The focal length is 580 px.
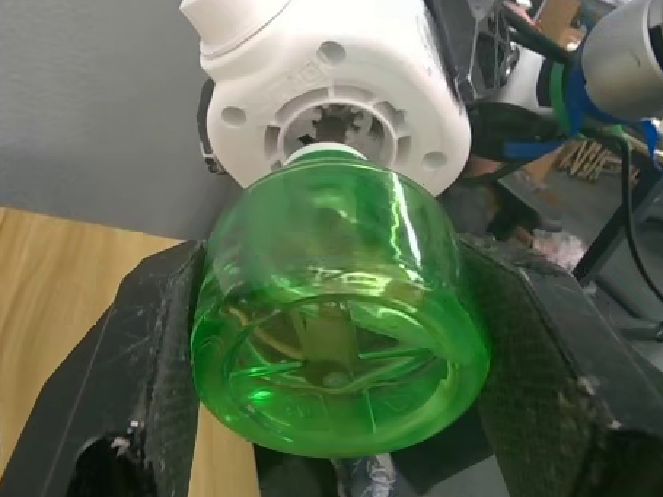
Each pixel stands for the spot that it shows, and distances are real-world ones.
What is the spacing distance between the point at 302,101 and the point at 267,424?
6.5 cm

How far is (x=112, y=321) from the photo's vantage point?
0.07m

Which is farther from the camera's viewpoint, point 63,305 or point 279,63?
point 63,305

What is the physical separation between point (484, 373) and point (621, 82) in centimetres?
27.4

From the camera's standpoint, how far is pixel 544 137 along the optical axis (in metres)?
0.34

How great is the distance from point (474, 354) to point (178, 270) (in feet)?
0.14

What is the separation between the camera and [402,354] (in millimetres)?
83

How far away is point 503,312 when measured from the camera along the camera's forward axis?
0.261 ft

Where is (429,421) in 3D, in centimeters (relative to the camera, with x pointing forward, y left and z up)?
(9.0, -1.4, -2.6)

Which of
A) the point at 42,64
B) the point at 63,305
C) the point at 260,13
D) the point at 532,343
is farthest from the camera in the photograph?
the point at 42,64

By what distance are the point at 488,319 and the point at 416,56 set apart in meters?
0.06

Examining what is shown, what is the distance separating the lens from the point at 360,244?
0.08 metres

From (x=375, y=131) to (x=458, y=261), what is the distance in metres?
0.05

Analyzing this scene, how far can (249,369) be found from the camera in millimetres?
84

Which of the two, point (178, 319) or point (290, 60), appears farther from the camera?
point (290, 60)

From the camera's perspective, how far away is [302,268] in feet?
0.25

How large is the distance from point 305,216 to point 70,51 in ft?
2.10

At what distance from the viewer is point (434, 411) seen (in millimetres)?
88

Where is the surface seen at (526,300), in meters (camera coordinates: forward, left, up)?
(0.073, -0.024, -0.006)

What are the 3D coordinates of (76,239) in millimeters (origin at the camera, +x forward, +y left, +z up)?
(488, 225, 7)

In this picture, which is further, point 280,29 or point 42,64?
point 42,64

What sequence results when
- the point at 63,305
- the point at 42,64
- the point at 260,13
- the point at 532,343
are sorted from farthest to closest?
the point at 42,64 → the point at 63,305 → the point at 260,13 → the point at 532,343

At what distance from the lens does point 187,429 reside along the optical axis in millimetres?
76
